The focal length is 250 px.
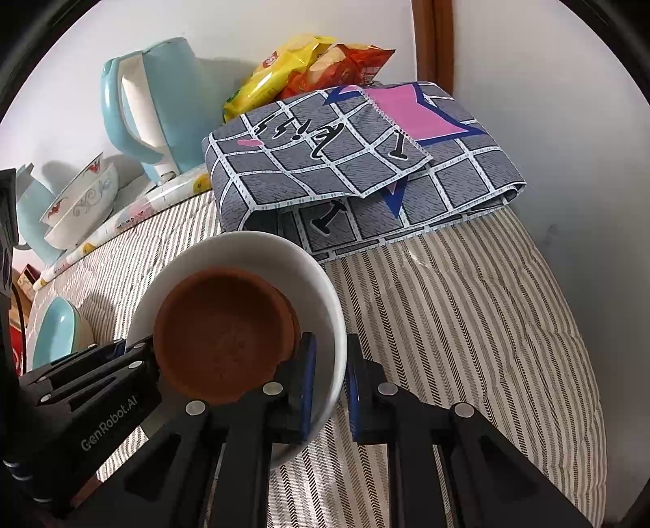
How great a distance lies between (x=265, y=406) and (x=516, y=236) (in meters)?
0.222

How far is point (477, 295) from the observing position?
0.499ft

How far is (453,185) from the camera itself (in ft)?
0.570

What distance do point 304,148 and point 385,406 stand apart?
0.658ft

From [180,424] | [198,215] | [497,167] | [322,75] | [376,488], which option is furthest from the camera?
[198,215]

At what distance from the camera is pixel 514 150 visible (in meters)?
0.253

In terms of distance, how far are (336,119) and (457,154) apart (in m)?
0.112

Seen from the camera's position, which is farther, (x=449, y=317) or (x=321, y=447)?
(x=449, y=317)

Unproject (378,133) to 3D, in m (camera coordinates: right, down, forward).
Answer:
(0.042, -0.124, 0.188)

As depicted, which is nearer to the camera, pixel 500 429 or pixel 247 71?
pixel 500 429

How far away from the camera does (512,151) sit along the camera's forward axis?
0.260 m

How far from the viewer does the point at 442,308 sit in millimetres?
151

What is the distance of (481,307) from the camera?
147 mm

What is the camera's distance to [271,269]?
13.1 cm

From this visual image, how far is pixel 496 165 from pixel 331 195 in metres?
0.141

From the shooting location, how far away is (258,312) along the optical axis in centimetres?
12.5

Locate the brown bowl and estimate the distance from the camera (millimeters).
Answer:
[224, 341], 122 millimeters

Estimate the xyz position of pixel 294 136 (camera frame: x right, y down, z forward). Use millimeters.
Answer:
(-32, -127, 199)
